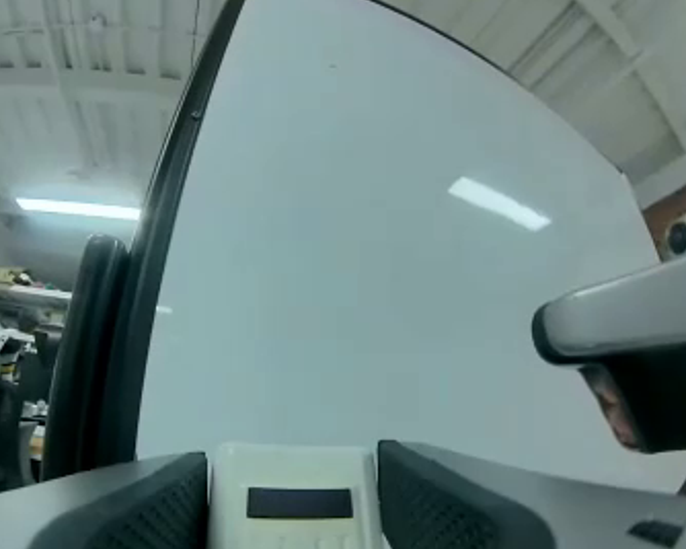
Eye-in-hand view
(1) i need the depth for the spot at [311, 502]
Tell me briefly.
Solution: Close to 73mm.
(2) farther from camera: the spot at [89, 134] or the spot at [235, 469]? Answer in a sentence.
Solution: I think the spot at [89, 134].
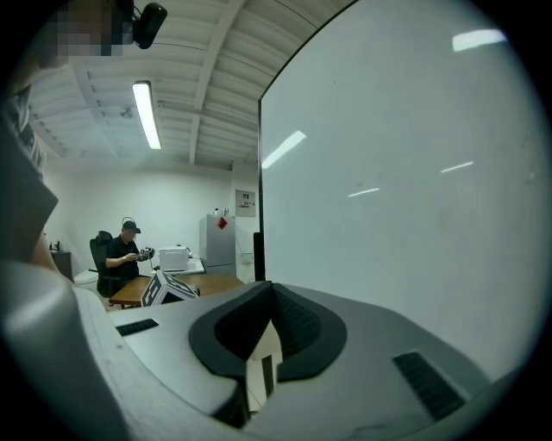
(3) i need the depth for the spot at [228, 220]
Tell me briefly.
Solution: Close to 2658mm.
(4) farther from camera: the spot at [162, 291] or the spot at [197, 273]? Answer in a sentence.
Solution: I think the spot at [197, 273].
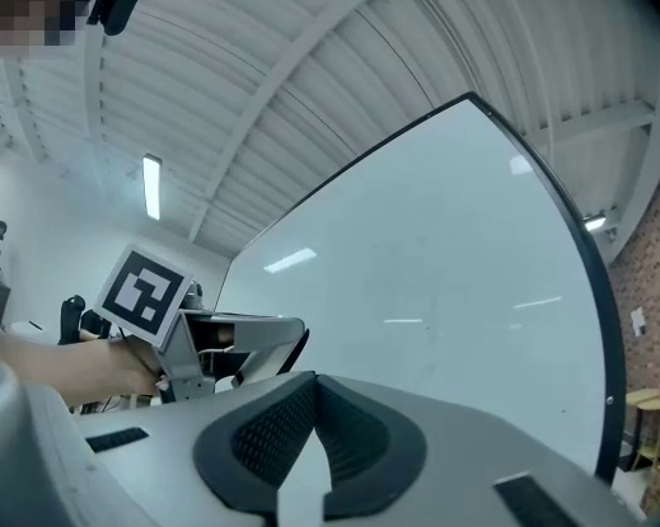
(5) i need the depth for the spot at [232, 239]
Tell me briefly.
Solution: Close to 3158mm.
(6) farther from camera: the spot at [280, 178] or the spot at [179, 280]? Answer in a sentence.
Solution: I think the spot at [280, 178].
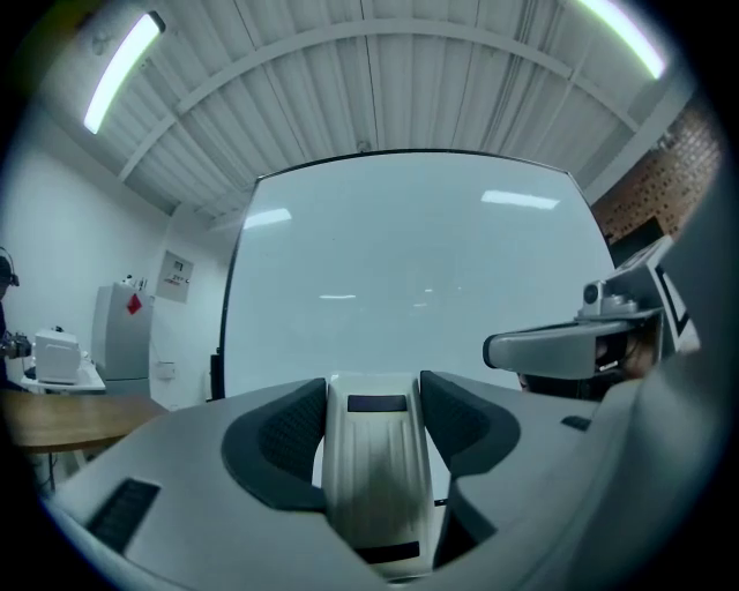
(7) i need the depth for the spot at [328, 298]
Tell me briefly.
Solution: Close to 332mm.
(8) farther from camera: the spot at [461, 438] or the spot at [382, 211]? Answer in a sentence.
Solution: I think the spot at [382, 211].
